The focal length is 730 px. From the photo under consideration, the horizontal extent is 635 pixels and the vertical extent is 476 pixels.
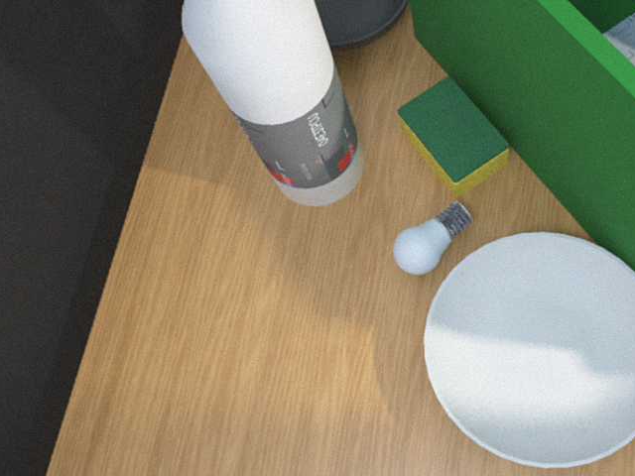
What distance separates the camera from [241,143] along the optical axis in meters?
0.719

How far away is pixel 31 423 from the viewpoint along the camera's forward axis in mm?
686

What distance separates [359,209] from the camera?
2.194 feet

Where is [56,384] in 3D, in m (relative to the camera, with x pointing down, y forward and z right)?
(0.141, 0.716, -0.251)

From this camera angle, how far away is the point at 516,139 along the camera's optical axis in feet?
2.082

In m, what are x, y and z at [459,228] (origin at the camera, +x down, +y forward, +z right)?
(-0.008, 0.618, 0.122)

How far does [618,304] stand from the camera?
57.5 centimetres

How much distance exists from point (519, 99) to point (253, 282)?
28.1cm

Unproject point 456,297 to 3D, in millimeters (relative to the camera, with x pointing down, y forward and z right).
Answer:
(50, 600, 116)

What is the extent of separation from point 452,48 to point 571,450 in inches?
13.81

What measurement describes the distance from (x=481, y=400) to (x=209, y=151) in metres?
0.352

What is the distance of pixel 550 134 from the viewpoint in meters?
0.561

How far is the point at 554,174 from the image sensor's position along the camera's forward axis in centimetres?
60.3

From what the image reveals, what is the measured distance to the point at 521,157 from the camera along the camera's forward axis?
2.134ft

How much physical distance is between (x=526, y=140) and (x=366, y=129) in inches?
6.14

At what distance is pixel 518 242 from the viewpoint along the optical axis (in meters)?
0.595
